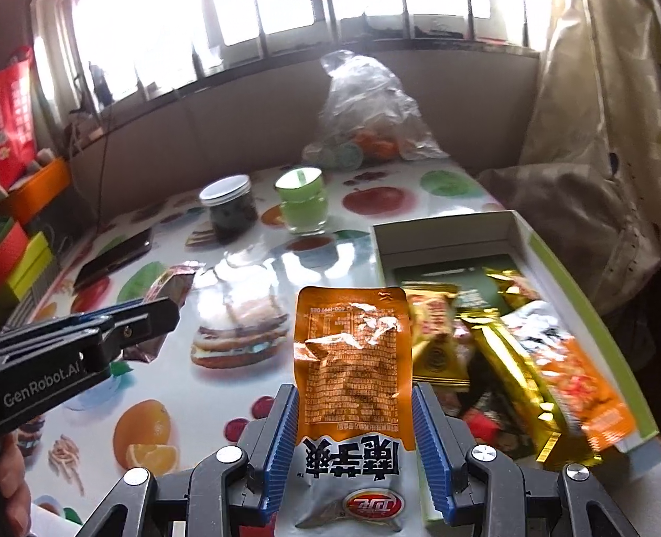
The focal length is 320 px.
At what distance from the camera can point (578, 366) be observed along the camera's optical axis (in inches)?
5.48

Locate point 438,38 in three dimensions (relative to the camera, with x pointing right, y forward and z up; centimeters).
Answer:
(20.4, 50.8, 48.0)

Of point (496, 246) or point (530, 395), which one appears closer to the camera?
point (530, 395)

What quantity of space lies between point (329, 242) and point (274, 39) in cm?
47.8

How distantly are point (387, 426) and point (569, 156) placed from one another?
692 mm

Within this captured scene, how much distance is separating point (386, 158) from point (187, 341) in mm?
415

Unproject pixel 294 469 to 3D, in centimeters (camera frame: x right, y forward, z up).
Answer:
(-1.4, 9.8, -7.1)

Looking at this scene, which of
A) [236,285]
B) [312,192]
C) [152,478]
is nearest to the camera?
[152,478]

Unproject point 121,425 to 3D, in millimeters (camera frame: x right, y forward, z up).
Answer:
(-181, 208, -124)

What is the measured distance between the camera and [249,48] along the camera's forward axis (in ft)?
1.724

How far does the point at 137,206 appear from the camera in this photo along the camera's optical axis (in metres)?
0.642

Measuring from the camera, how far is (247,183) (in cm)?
39.9

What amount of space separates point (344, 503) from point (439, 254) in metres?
0.249

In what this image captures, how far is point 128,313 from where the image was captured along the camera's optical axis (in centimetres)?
13.2

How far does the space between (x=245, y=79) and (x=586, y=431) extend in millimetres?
694

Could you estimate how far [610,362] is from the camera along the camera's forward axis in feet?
0.476

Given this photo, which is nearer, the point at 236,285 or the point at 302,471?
the point at 302,471

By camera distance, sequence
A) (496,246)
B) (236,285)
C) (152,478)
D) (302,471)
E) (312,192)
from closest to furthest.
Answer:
(152,478), (302,471), (496,246), (236,285), (312,192)

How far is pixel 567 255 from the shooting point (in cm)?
47.4

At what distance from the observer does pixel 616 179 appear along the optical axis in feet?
1.222

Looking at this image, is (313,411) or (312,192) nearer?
(313,411)

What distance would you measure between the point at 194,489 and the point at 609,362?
0.235 m

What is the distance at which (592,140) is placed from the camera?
454mm
